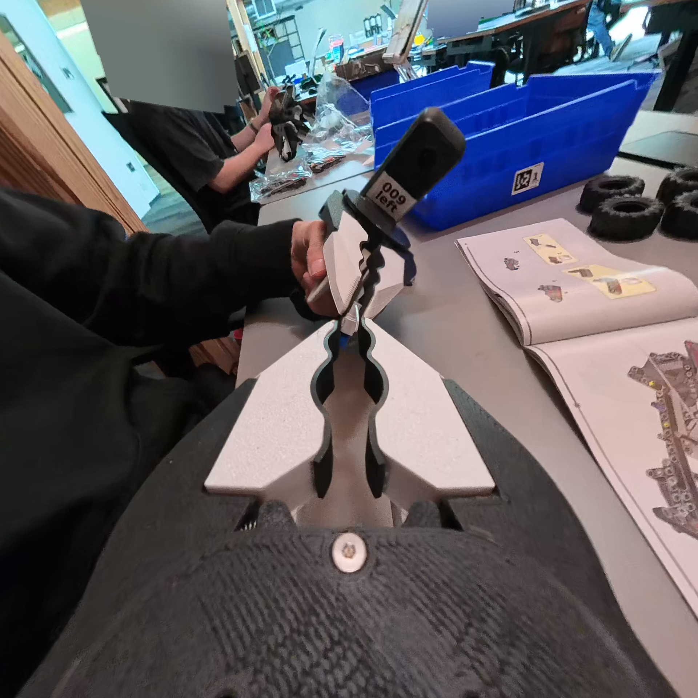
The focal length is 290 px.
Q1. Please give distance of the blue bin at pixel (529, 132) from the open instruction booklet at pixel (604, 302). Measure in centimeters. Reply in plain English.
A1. It's about 24.4 centimeters.

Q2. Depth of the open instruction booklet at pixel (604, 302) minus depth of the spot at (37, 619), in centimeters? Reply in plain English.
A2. The open instruction booklet at pixel (604, 302) sits 6.3 centimeters further back.

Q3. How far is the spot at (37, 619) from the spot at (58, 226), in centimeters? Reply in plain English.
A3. Just about 32.5 centimeters.

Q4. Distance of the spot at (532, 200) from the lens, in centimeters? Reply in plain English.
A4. 41.1 centimeters or so.

